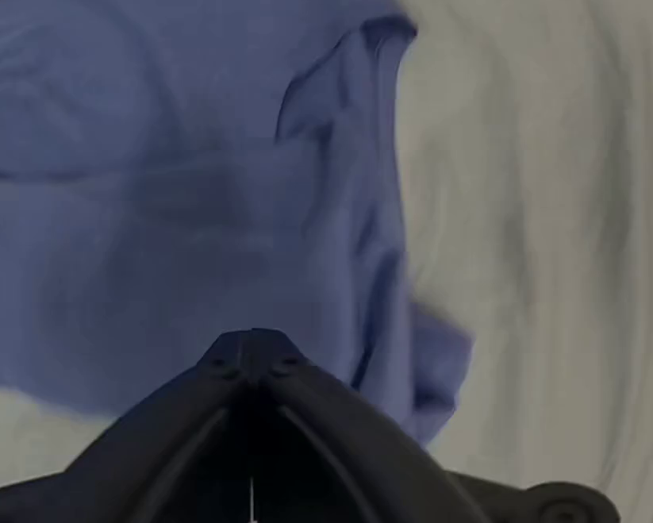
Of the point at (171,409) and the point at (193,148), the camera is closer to the point at (171,409).
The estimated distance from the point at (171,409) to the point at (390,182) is 6.3 in.
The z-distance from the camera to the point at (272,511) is 3.8 in.
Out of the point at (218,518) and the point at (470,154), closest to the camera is the point at (218,518).
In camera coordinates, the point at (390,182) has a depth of 8.4 in.
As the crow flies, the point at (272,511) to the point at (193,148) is 7.3 in.
